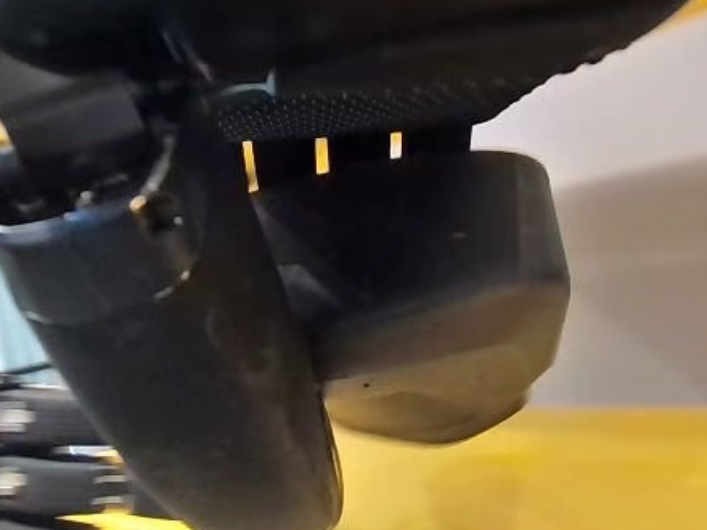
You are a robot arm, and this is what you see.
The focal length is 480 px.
<question>So how far away from us is the spot at pixel 564,63 in this picture? [centimetres]</question>
<answer>6.6 centimeters</answer>
<question>From where this photo was taken, how far away is the spot at pixel 118,244? [centimetres]</question>
<answer>5.4 centimeters</answer>
<question>Can you tell how far the spot at pixel 630,23 is from the camera? [centimetres]</question>
<answer>6.3 centimeters</answer>
<question>Where along the depth axis is the spot at pixel 220,402, counting from the camera? [centimetres]</question>
<answer>7.1 centimeters</answer>
<question>Depth of the spot at pixel 248,349 from the viewer? [centimetres]</question>
<answer>7.1 centimeters</answer>
<question>In this image, is the spot at pixel 302,219 over 4.6 centimeters away from the camera?</question>
<answer>Yes</answer>
